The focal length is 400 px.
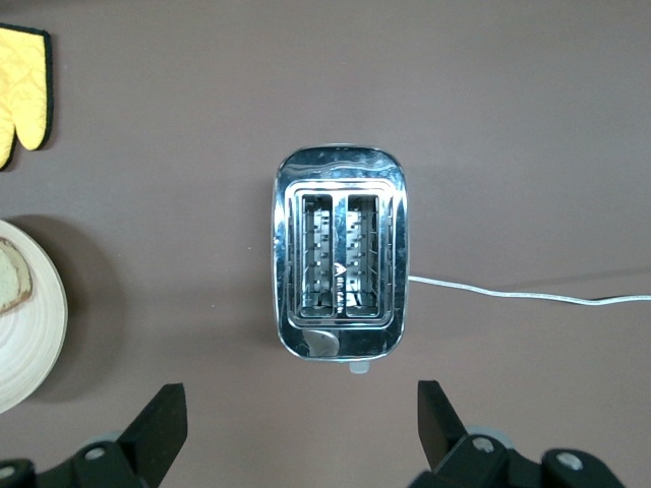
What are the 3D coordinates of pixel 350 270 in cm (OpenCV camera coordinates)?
(2.9, 3.3, 50.7)

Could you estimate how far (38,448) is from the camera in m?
0.644

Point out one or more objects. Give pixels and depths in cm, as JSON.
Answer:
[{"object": "toaster", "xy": [340, 255], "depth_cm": 44.6}]

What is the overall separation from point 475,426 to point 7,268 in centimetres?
77.0

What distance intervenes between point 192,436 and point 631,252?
76.9 centimetres

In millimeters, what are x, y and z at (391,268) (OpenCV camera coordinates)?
(72, 27, 450)

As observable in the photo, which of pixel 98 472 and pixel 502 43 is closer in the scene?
pixel 98 472

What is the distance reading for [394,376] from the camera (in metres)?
0.636

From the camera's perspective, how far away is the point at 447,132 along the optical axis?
24.20 inches

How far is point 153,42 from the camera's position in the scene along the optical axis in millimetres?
608

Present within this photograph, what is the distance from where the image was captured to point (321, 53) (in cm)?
60.9

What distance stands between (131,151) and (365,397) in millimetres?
541

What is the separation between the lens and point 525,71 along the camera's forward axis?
0.609 m

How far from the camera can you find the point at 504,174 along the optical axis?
2.026 feet

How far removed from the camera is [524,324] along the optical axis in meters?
0.630

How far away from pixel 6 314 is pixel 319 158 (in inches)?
22.46

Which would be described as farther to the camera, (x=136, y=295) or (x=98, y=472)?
(x=136, y=295)

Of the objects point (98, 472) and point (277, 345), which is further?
point (277, 345)
